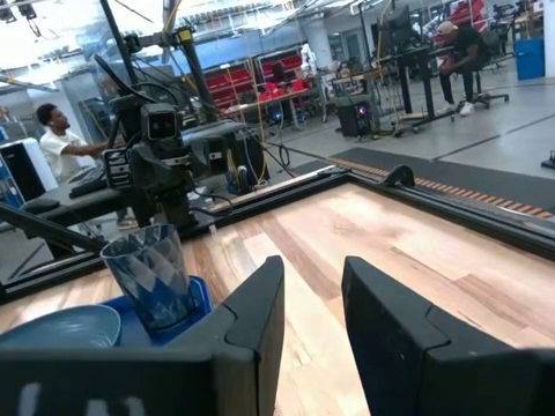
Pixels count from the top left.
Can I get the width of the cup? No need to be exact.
3 in.
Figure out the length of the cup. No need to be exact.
5 in.
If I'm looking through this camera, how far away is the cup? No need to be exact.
16 in.
